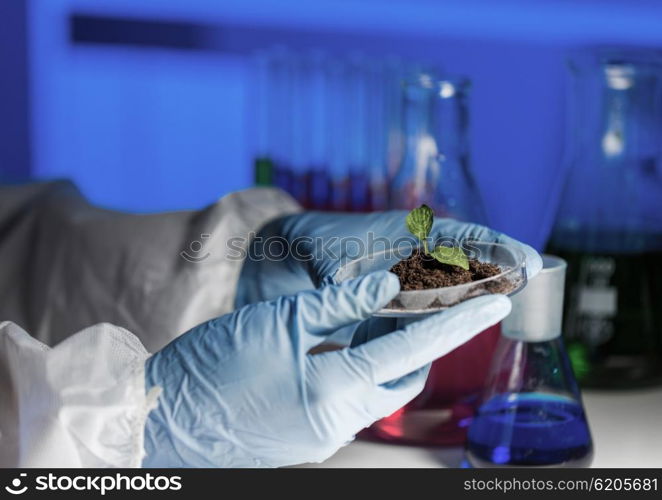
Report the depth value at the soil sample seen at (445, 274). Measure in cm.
60.7
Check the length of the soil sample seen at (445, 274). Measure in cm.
5.5
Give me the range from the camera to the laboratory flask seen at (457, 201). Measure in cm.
78.2
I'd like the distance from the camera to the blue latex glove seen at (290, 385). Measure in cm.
61.8
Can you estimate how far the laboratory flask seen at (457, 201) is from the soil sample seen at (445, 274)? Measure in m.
0.181
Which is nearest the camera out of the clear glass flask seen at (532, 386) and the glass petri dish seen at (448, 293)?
glass petri dish
